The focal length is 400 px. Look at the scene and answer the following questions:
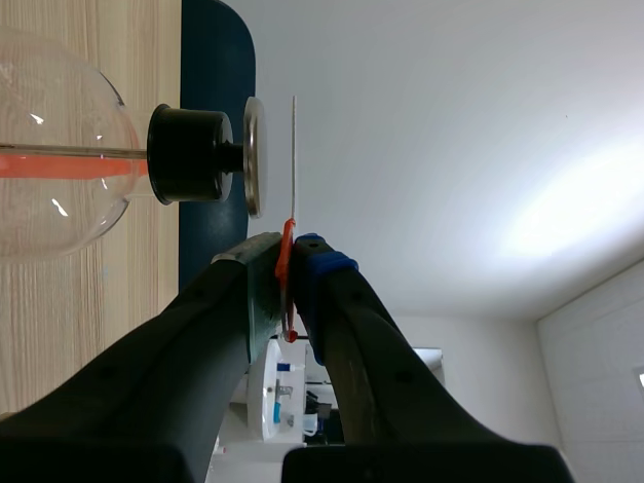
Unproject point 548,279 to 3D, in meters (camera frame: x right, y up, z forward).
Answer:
(1.171, -0.194, 2.044)

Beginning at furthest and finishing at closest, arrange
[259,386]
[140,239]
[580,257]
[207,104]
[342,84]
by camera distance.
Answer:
[259,386] > [580,257] > [342,84] > [207,104] > [140,239]

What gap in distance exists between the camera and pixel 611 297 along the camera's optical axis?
2.012 m

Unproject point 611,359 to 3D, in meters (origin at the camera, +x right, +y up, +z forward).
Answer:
(1.464, -0.595, 1.991)

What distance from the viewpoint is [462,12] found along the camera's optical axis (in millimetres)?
888

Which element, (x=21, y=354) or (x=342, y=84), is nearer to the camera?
(x=21, y=354)

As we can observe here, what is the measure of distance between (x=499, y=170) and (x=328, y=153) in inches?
22.86

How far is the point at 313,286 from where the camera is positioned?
10.2 cm

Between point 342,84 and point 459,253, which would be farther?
point 459,253

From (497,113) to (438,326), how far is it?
174.9 centimetres

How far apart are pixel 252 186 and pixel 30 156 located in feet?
0.240

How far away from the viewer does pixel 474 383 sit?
96.59 inches

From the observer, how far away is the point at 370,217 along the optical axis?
63.32 inches

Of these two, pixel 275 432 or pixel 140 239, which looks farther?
pixel 275 432

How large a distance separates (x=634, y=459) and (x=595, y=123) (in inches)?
65.38

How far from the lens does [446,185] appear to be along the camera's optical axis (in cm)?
141.8

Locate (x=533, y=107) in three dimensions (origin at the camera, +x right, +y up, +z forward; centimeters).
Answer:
(59.4, 37.7, 110.6)

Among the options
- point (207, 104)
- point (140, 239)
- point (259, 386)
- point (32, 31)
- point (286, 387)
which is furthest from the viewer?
point (286, 387)

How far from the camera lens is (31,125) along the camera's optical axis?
13.4cm

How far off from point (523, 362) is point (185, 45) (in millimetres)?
2652

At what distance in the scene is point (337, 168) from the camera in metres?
1.356

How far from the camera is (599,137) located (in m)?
1.189

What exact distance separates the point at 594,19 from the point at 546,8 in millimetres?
118
